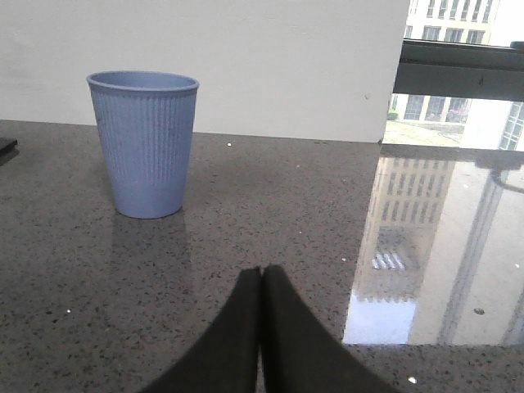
To pick up the light blue ribbed cup, how wide is it across?
a) 6.6cm
b) 3.6cm
a
what length is the light blue ribbed cup
a) 2.6cm
b) 12.7cm
c) 5.8cm
d) 1.2cm
b
what depth is the light blue ribbed cup at
a) 50.3cm
b) 161.1cm
c) 90.0cm
d) 28.1cm
d
